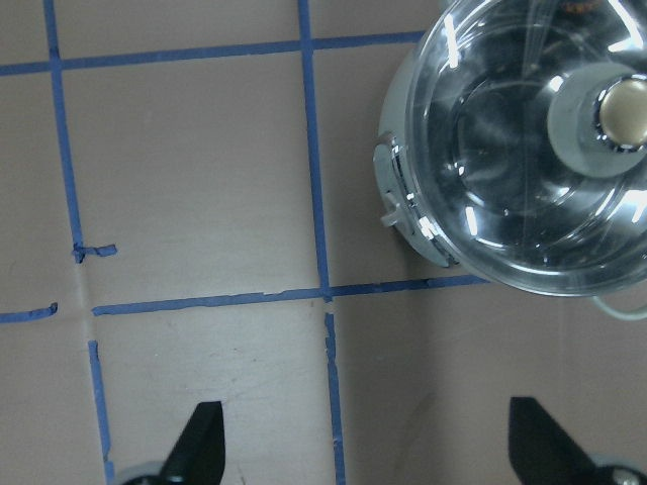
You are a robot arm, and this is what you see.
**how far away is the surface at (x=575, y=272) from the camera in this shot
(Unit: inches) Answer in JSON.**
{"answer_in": 13.6}

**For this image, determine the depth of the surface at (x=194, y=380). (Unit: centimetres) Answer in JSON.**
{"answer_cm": 48.0}

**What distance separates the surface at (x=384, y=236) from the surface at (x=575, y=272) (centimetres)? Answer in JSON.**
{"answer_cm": 17.8}

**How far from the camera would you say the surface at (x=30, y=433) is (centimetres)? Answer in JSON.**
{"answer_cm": 48.4}

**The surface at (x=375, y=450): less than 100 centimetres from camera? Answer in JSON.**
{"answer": true}

